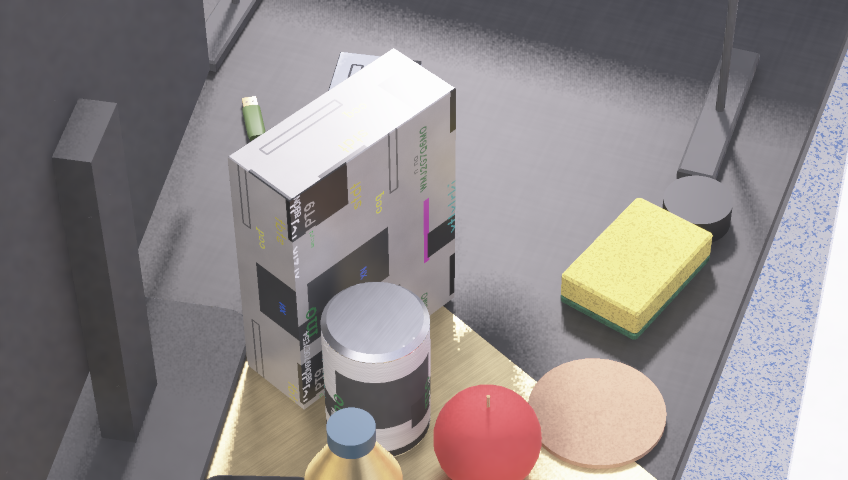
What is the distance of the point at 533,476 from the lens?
58.84 inches

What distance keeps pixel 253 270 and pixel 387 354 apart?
11.9 cm

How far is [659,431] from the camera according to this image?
59.72 inches

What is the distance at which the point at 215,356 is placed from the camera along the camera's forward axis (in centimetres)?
156.0

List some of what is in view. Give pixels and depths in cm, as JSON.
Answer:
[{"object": "USB stick", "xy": [252, 117], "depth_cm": 174.6}, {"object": "box", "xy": [343, 211], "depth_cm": 144.1}]

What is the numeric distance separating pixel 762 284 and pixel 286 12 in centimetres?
60.1

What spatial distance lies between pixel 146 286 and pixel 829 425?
1.21 metres

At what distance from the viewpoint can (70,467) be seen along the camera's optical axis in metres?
1.49

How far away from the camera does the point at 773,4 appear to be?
73.09 inches

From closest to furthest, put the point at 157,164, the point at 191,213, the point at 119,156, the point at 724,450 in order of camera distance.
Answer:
1. the point at 119,156
2. the point at 157,164
3. the point at 191,213
4. the point at 724,450

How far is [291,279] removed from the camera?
144.4 centimetres

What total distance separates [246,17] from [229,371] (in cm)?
40.3

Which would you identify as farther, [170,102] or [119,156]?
[170,102]

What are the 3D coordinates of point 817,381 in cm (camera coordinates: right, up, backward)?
(48.3, -17.4, -263.9)

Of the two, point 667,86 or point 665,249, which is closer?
point 665,249

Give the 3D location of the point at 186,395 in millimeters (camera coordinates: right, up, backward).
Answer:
(-169, -111, -1535)

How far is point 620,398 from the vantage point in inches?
60.57

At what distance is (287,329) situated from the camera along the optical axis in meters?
1.49
